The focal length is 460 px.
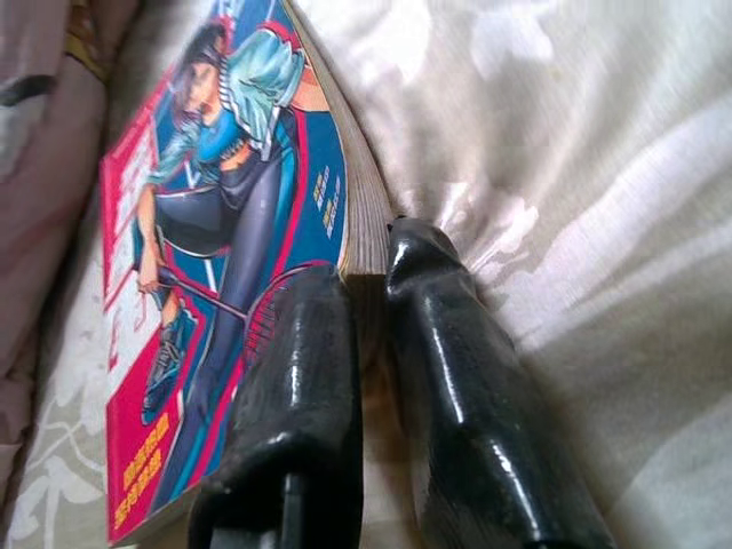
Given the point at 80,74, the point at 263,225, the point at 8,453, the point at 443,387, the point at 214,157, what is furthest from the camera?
the point at 80,74

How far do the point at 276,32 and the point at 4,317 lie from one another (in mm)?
207

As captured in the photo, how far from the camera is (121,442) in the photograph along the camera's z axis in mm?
154

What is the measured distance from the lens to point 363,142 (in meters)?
0.134

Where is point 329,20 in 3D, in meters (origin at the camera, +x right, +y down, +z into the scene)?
(-0.012, -0.086, 0.157)

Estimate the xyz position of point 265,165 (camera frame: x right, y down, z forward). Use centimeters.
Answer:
(-3.2, -3.4, 15.2)

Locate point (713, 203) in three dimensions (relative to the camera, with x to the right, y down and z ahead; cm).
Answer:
(5.3, -1.0, 6.8)

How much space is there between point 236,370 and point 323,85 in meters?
0.090

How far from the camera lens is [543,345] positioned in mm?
78

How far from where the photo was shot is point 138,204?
20.4 centimetres

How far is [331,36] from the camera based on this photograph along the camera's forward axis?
0.154 m

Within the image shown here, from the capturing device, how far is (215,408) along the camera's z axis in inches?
4.87

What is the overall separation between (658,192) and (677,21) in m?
0.033

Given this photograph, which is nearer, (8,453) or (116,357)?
(116,357)

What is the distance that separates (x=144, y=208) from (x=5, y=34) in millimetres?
153

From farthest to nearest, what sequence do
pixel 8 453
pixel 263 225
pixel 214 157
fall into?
pixel 8 453 → pixel 214 157 → pixel 263 225

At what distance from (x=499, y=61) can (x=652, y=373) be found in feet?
0.247

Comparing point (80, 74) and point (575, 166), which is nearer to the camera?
point (575, 166)

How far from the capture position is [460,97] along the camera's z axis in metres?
0.110

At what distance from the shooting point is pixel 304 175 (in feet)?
0.446

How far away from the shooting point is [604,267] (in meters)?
0.076
